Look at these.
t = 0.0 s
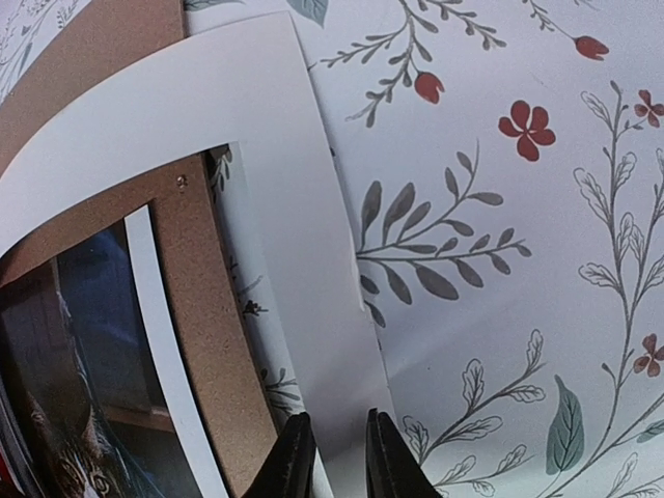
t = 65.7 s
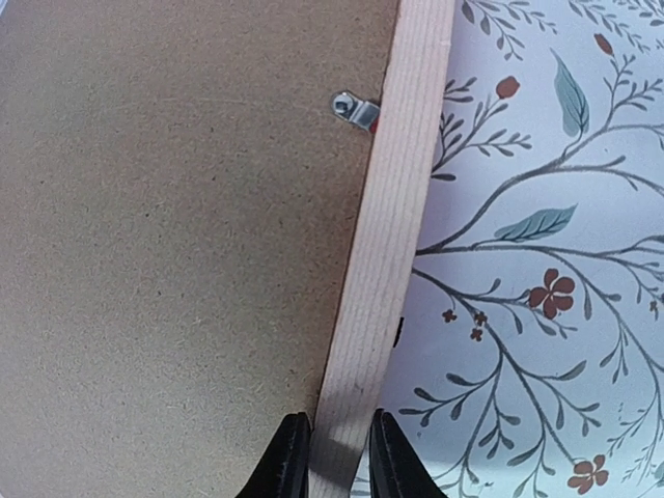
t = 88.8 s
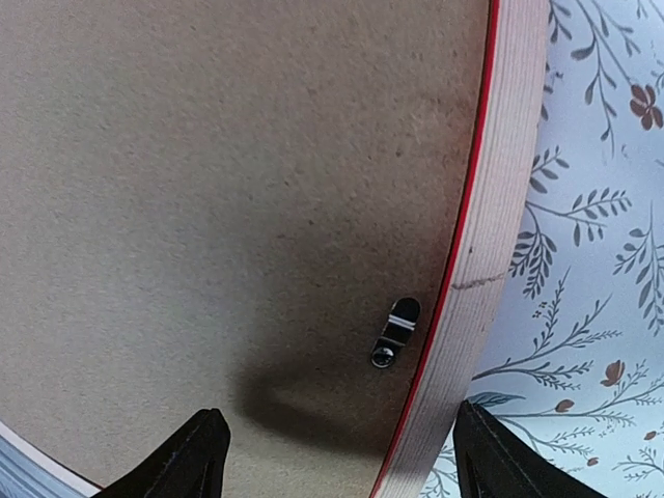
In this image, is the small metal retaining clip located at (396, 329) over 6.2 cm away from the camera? yes
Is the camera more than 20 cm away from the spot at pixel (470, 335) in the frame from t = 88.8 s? no
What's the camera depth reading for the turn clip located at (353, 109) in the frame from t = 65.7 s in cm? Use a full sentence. The picture puts the turn clip located at (353, 109) in the frame from t = 65.7 s at a depth of 10.2 cm.
